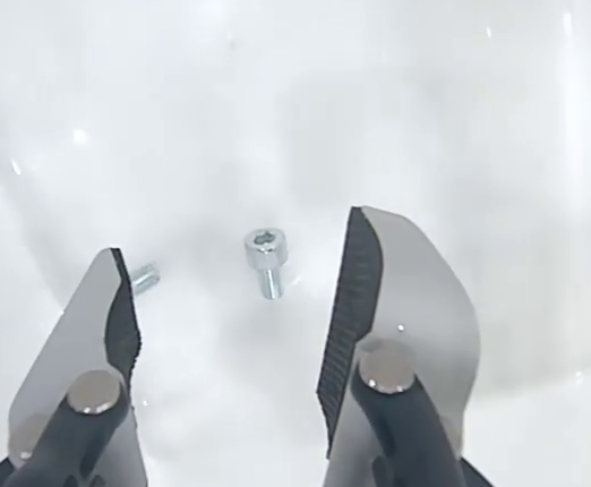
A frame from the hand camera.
- the spot at [524, 306] distance from viewpoint (inches): 7.2
- the small socket-head screw near [264, 262] camera depth (inches): 6.9
- more distant: the spot at [1, 61] or the spot at [96, 287]: spot at [1, 61]
- 3D dist the spot at [1, 61] to the small socket-head screw near [264, 262] (inches): 4.0
- measured depth of the spot at [511, 232] (inches): 6.8
- the spot at [256, 61] or the spot at [495, 373] in front: spot at [256, 61]
- the spot at [242, 266] depth estimate (inches): 7.0
